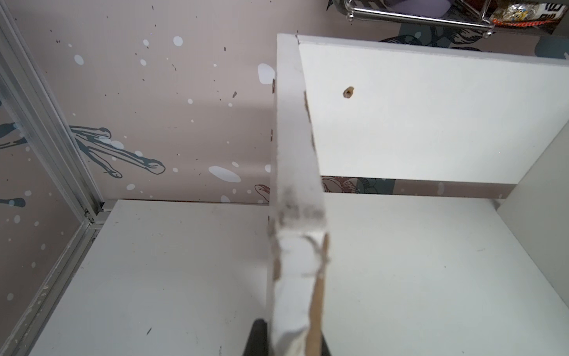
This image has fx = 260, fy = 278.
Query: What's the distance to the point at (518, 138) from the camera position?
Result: ~0.167 meters
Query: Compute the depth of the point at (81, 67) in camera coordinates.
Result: ~0.398 meters
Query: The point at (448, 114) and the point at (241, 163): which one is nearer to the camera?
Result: the point at (448, 114)
